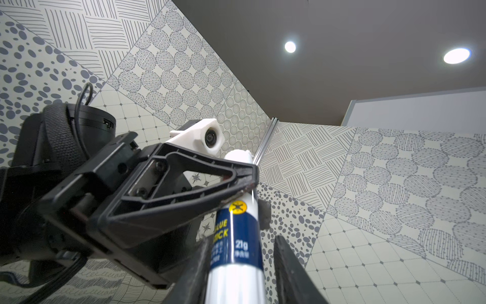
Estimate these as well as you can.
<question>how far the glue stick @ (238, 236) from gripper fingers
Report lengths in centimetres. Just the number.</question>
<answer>2.4</answer>
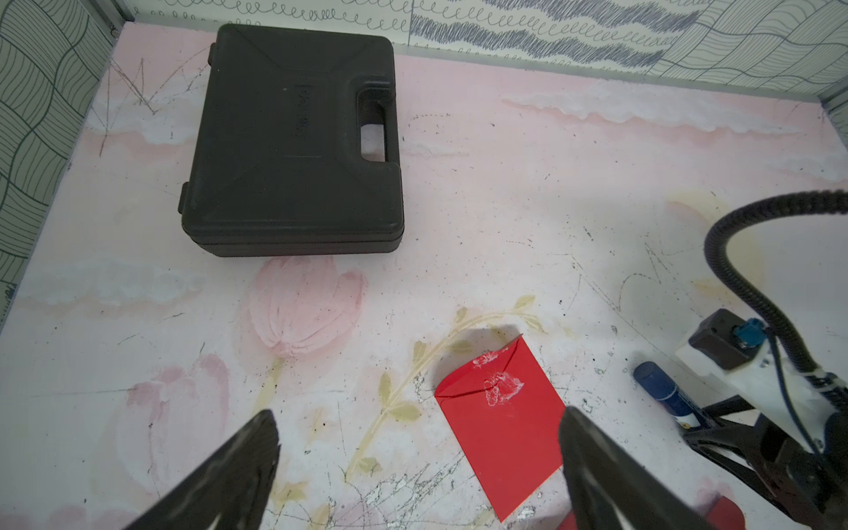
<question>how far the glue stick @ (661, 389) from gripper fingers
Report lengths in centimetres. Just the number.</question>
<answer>32.5</answer>
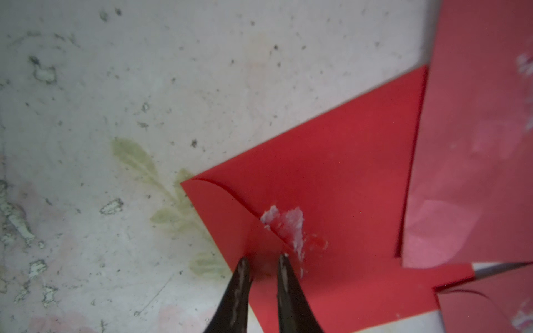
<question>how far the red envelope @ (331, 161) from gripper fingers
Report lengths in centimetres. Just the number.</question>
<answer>6.1</answer>
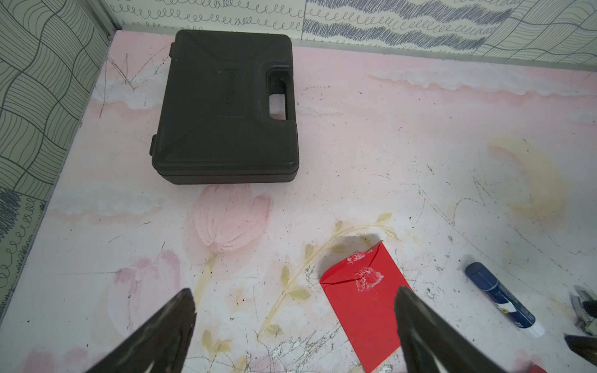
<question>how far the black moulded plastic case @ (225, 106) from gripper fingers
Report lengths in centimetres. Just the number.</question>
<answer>26.2</answer>
